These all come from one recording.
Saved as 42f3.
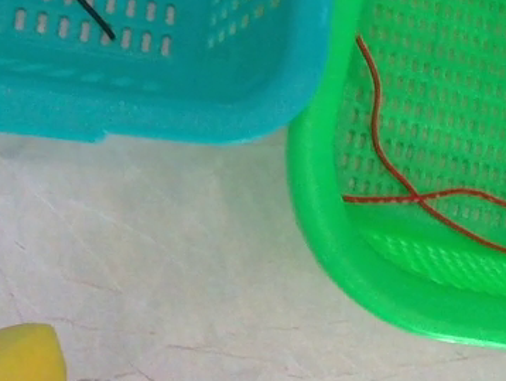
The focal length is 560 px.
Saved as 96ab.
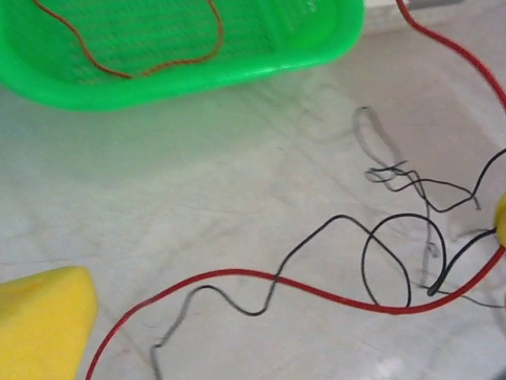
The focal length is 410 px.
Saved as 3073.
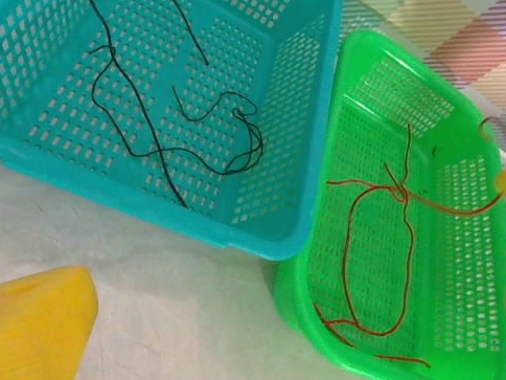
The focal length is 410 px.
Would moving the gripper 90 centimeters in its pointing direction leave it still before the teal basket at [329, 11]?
no

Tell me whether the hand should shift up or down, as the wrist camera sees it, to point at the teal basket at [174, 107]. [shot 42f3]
up

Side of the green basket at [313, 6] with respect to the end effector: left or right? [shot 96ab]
right

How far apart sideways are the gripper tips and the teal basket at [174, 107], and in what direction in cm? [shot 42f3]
4.7 centimeters to the left

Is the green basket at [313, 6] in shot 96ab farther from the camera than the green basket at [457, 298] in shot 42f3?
yes

